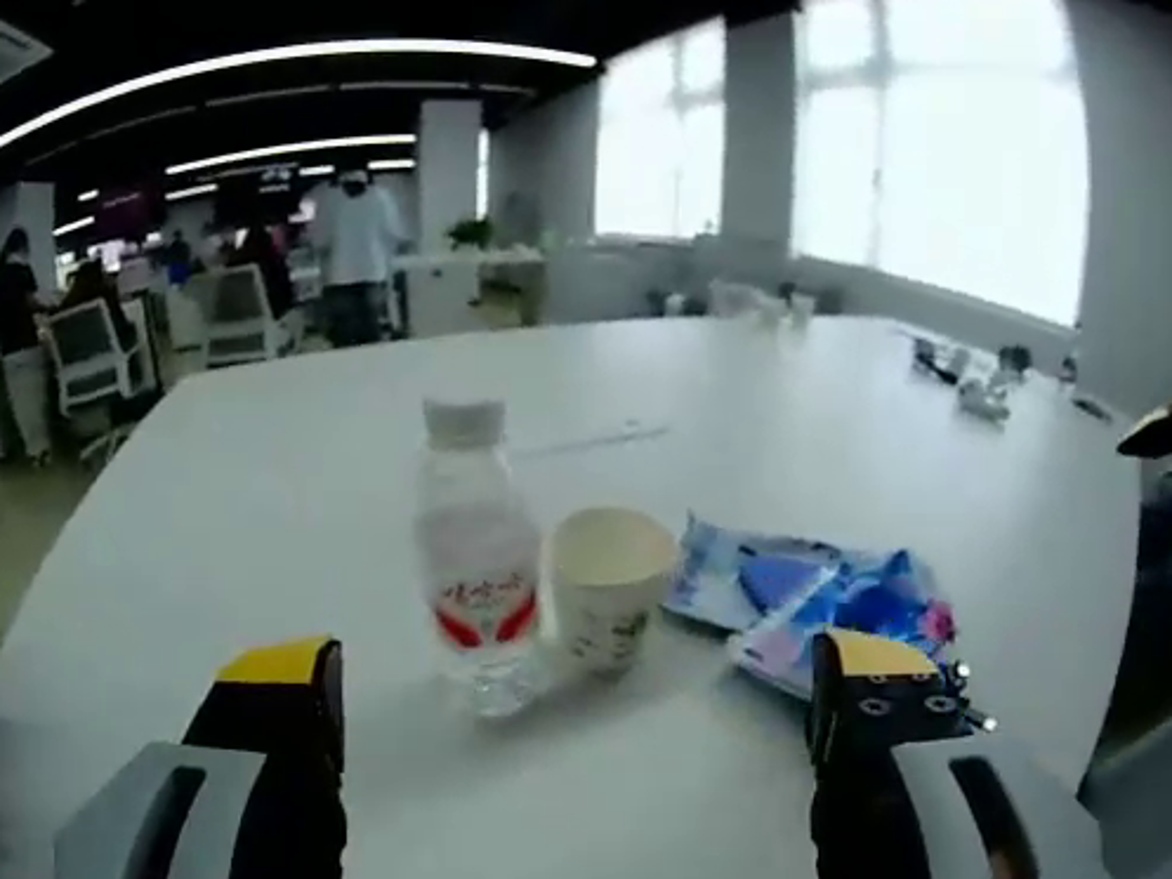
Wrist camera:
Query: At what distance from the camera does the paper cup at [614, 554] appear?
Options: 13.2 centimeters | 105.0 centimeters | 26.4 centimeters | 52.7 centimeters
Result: 26.4 centimeters
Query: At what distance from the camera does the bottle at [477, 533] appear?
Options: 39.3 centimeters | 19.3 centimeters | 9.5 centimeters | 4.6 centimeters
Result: 19.3 centimeters
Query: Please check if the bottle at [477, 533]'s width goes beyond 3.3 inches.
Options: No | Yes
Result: No
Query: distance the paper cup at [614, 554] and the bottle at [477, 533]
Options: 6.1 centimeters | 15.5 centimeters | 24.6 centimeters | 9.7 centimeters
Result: 9.7 centimeters
